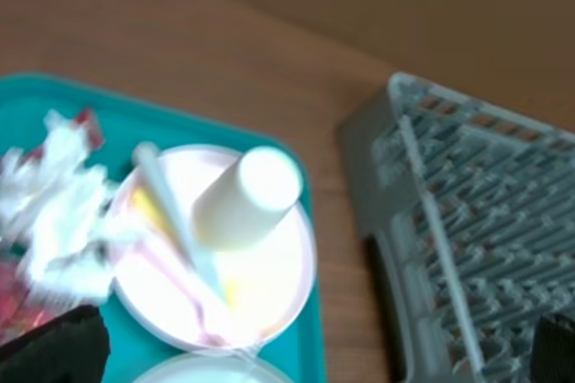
- fingertips to the pink plate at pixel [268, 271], forward component along the gripper's pointing direction only? Measure in inches.
- 10.0in or so.
- How much more forward travel do the fingers need to be level with the teal tray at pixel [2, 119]? Measure in inches.
- 10.6in more.
- How far do I need to slide sideways to line up with the pink plate? Measure in inches.
- Roughly 1.8in left for the pink plate.
- lateral offset of the teal tray from the gripper fingers? Measure in inches.
- About 10.1in left, I think.
